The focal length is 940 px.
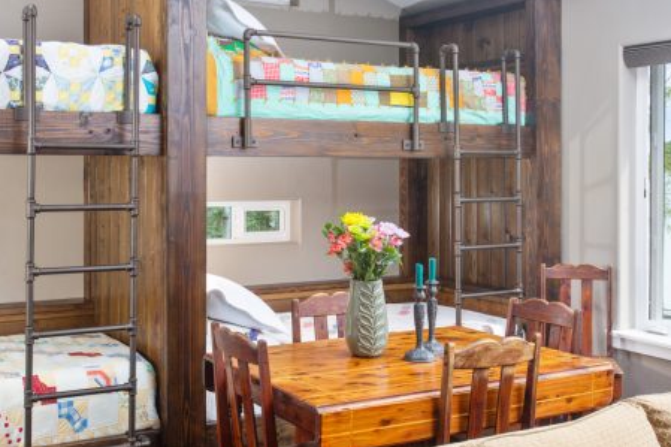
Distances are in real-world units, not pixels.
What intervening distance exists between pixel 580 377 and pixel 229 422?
1.23m

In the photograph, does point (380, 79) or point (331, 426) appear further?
point (380, 79)

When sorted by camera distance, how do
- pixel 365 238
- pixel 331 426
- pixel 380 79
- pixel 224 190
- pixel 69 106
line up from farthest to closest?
pixel 224 190, pixel 380 79, pixel 69 106, pixel 365 238, pixel 331 426

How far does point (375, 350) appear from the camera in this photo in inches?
133

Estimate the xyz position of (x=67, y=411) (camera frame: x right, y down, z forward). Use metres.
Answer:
(-1.12, 0.79, 3.89)

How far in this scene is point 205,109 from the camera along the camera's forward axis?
4.12 metres

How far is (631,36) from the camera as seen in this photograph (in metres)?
4.87

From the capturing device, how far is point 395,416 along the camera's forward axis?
2.87 m

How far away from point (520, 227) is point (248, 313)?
5.34ft

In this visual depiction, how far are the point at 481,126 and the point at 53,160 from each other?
2279 millimetres

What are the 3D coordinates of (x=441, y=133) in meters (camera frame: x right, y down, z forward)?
(0.54, -0.45, 4.83)

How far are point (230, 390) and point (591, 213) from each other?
2779 mm

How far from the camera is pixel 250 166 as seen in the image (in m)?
5.57

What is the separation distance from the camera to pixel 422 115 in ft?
15.7

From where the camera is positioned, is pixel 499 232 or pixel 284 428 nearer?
pixel 284 428

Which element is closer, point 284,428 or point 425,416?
point 425,416

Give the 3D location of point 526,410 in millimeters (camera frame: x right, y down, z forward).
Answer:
(627, 613, 3117)

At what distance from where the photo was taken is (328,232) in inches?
130

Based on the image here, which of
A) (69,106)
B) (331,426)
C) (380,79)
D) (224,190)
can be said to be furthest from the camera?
(224,190)

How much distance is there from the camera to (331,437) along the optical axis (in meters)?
2.73

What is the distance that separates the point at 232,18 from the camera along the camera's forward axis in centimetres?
428

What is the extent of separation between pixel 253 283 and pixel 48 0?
1.96 meters

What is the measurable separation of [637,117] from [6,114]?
313cm
